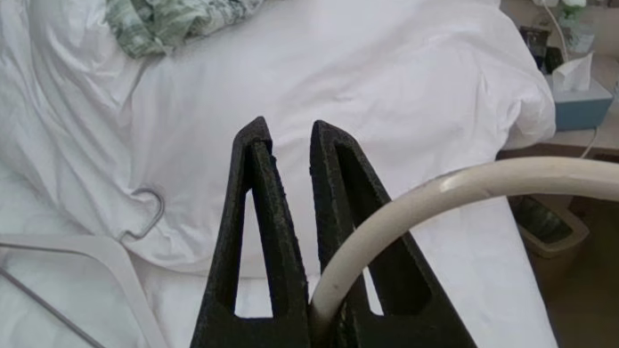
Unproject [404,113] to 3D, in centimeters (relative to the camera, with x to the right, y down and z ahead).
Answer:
(14.7, -9.6, 91.6)

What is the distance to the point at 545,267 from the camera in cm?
148.6

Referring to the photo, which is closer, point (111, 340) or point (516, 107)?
point (111, 340)

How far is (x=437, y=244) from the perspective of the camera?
99.8cm

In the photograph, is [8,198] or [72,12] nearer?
[72,12]

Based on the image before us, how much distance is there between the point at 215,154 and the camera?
839 millimetres

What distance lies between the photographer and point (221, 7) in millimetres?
809

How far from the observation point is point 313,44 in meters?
0.877

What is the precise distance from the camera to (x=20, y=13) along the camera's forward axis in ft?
3.267

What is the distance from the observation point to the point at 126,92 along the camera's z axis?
2.753 feet

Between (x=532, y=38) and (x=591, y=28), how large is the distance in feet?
0.543

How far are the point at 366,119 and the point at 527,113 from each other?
1.154 ft

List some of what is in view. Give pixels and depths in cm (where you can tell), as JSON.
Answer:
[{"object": "pillow", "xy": [305, 70], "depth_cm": 86.4}, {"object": "thicker hanger", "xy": [101, 284]}]

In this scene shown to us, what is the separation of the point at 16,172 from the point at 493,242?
2.862ft

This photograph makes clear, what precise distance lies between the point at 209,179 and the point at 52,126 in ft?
0.989

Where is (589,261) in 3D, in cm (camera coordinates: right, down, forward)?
(84.4, 26.4, 183.2)

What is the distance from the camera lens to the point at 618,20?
1.655 m

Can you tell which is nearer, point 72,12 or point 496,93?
point 72,12
